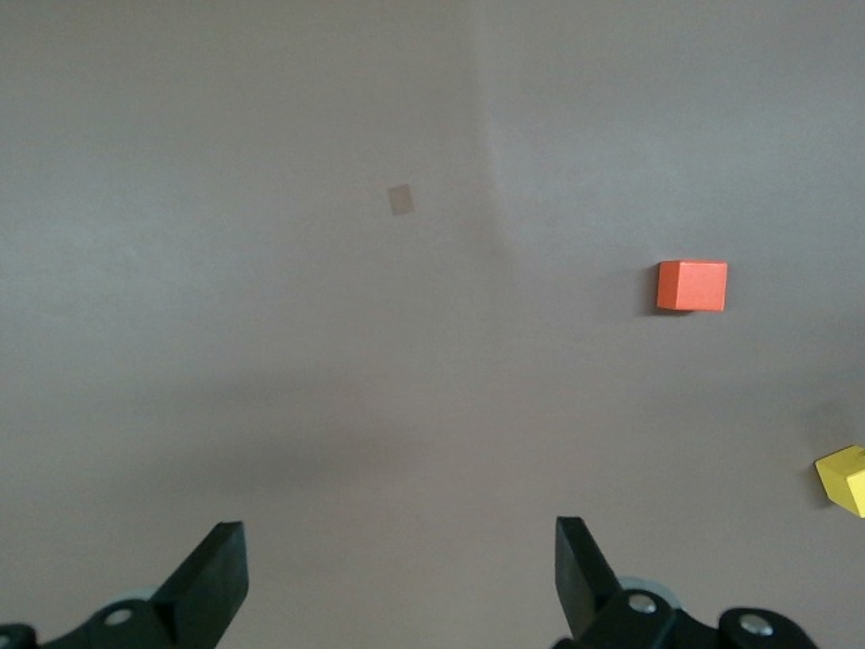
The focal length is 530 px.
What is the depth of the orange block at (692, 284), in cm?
53.0
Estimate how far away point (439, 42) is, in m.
0.534
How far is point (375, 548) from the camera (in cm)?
59.4
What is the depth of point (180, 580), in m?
0.118
